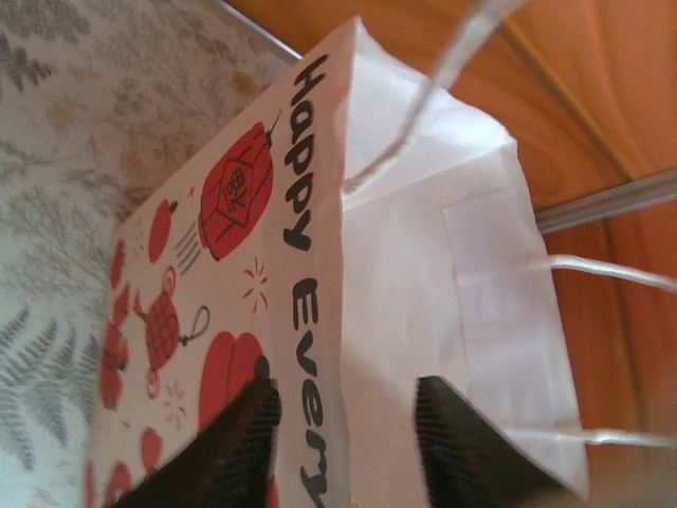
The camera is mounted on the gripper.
To narrow the gap to the red lantern drawing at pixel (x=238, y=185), which vertical direction should the gripper move in the picture?
Answer: up
In this photo, is the paper bag at pixel (x=231, y=290) on the left or the right side of the gripper?
Answer: left
In image coordinates, must the red lantern drawing move up or down to reach the paper bag at pixel (x=231, y=290)?
Answer: down
Is the red lantern drawing offset to the right relative to the end effector? Write 1 for yes and 0 for no.
Answer: 0
